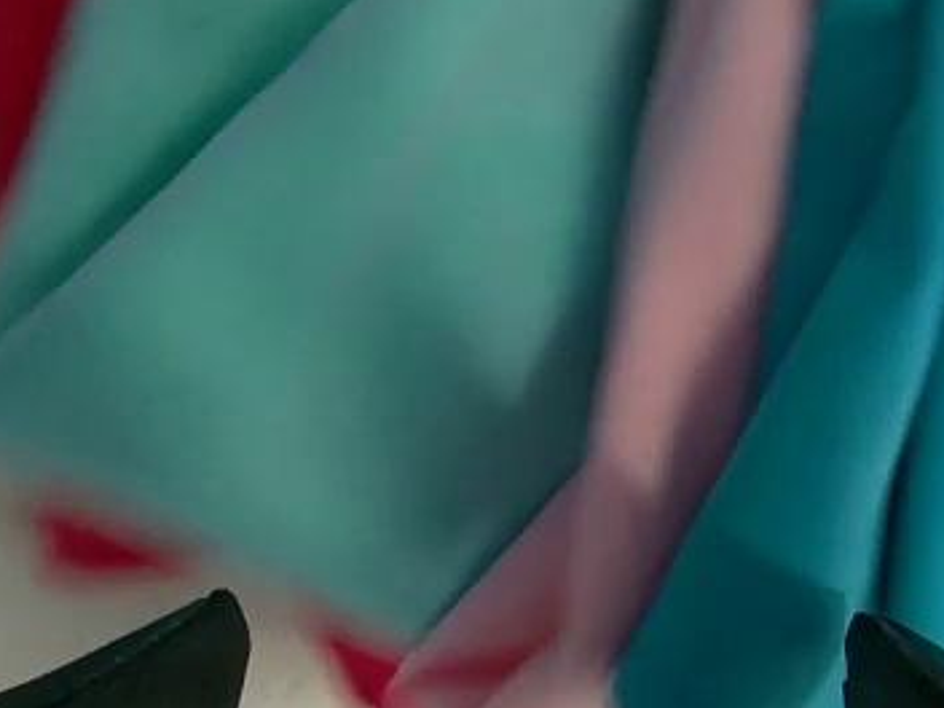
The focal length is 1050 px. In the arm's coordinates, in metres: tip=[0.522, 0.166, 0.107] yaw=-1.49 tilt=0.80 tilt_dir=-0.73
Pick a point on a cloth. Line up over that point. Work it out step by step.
Cloth: at (543, 623)
Spot straight below the gripper: (418, 549)
Offset right in the image ≈ 0.013 m
Offset up in the image ≈ -0.010 m
Image right, in the arm's axes = (cos(yaw), sin(yaw)) = (cos(-1.49), sin(-1.49)) = (0.081, -0.997)
Image up, in the arm's axes = (-sin(yaw), cos(yaw)) = (0.997, 0.081)
Move = offset right * image right + offset up * image up = 0.013 * (0.081, -0.997) + (-0.010) * (0.997, 0.081) = (-0.009, -0.014) m
Target = tip + move = (0.522, 0.166) + (-0.009, -0.014) = (0.513, 0.152) m
Length of the move = sqrt((-0.009)^2 + (-0.014)^2) = 0.017 m
Lined up to begin with (within 0.02 m)? 0.017 < 0.02, so yes
